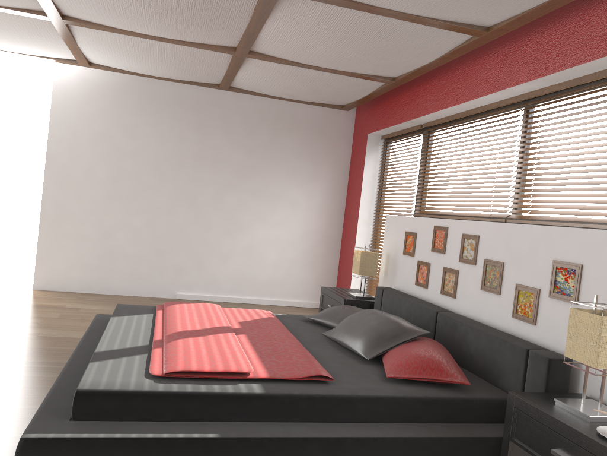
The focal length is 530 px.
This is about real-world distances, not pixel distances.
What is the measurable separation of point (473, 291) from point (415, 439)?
55.5 inches

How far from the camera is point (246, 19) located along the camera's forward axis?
11.5 ft

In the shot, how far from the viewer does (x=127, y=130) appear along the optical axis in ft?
19.0

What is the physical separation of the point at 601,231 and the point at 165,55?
3.61 meters

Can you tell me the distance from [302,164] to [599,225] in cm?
387

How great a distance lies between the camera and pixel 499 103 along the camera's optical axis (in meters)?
3.85

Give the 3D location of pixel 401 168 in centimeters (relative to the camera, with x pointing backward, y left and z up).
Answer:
(-558, -103, 63)

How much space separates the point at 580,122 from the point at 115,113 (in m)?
4.56

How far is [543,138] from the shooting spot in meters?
3.47

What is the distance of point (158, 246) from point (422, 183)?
2.98 metres

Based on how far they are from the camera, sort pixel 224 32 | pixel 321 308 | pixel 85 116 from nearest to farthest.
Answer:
pixel 224 32
pixel 321 308
pixel 85 116

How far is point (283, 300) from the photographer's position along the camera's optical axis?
6314 mm

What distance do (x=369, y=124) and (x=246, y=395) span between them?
4213 millimetres

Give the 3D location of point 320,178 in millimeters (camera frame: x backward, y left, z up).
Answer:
(-6363, -212, 599)

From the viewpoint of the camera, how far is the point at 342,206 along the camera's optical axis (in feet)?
21.2

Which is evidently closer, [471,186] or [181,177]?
[471,186]

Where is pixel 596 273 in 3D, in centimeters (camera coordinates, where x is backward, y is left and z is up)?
(-252, -140, -22)

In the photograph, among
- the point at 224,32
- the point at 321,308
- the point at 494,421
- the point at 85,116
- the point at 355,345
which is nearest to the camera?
the point at 494,421

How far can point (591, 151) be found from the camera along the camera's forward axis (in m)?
3.00

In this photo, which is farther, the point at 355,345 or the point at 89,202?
the point at 89,202

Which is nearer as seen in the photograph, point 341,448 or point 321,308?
point 341,448

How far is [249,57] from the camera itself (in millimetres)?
4364

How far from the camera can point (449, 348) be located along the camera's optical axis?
3349 mm
